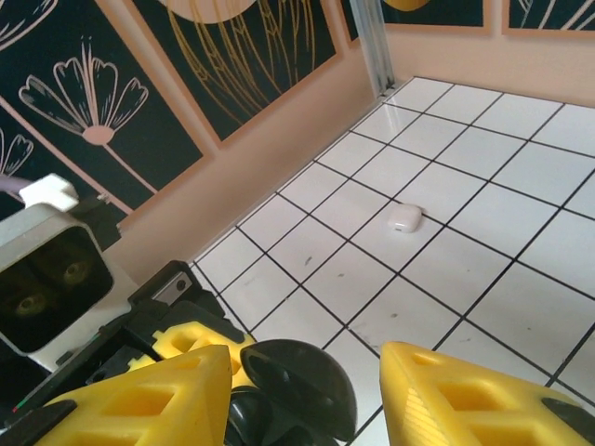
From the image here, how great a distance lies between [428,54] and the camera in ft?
2.38

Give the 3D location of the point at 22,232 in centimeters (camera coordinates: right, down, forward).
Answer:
(-9.4, 0.2, 12.4)

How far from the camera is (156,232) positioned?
0.68 metres

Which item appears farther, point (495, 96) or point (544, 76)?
point (495, 96)

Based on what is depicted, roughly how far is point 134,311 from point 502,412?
0.15m

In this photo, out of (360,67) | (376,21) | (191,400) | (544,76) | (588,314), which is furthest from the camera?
(360,67)

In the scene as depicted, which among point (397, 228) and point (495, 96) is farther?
point (495, 96)

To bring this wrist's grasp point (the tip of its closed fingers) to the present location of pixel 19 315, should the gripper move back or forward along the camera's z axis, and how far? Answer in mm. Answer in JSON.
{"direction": "forward", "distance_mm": 32}

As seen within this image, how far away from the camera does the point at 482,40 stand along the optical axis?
0.62m

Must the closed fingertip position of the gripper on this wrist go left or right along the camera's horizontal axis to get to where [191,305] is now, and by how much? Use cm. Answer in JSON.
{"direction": "left", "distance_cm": 5.0}

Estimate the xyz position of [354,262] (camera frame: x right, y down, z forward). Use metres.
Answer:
(0.083, 0.051, 0.532)

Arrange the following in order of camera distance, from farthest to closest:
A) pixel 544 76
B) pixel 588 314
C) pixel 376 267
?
pixel 544 76, pixel 376 267, pixel 588 314

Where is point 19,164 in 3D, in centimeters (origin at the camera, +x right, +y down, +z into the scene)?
(-39.5, -8.8, 51.5)

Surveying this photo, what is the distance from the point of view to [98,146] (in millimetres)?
565

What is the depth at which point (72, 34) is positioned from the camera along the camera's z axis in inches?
19.31

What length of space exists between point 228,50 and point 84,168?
1.002ft

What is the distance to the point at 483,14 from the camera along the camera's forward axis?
1.935 ft

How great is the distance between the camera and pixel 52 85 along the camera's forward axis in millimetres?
500

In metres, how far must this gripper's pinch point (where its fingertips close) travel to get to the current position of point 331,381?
0.02

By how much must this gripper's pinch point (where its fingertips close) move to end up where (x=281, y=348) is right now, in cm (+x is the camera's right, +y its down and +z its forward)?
(-0.7, 0.7, 3.0)

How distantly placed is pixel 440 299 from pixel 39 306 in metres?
0.42

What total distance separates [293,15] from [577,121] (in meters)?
0.50

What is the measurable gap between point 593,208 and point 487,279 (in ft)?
0.53

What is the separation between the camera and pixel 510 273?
1.433 feet

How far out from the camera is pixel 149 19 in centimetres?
53.6

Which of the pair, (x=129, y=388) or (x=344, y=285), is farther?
(x=344, y=285)

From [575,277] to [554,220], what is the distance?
3.29 inches
